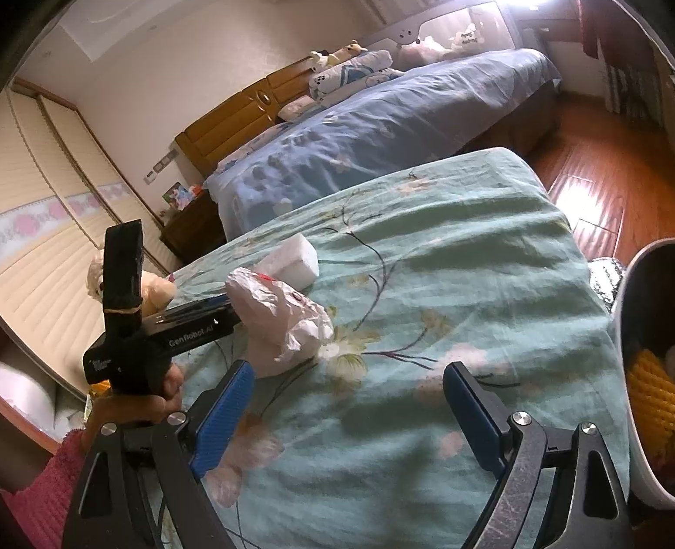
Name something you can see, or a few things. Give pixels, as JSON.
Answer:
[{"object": "bin", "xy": [646, 374]}]

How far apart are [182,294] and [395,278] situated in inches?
16.19

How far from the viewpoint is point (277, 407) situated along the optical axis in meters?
0.163

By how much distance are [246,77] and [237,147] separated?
28.12 inches

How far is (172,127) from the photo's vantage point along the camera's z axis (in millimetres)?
1716

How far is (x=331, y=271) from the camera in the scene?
0.789 feet

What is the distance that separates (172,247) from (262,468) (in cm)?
213.9

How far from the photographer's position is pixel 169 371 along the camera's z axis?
0.174 meters

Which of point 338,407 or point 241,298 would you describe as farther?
point 241,298

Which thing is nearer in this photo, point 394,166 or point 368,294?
point 368,294

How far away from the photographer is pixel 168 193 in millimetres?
1785

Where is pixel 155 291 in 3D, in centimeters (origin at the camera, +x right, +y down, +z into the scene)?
(-36.0, 2.8, 44.6)

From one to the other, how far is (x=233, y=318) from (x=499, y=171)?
0.857 ft

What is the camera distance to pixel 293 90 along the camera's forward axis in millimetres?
2042

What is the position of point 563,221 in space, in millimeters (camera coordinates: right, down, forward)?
(159, -41, 139)

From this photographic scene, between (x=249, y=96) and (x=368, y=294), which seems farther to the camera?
(x=249, y=96)

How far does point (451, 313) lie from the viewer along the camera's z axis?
0.485 ft

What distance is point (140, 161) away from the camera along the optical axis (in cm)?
167.2
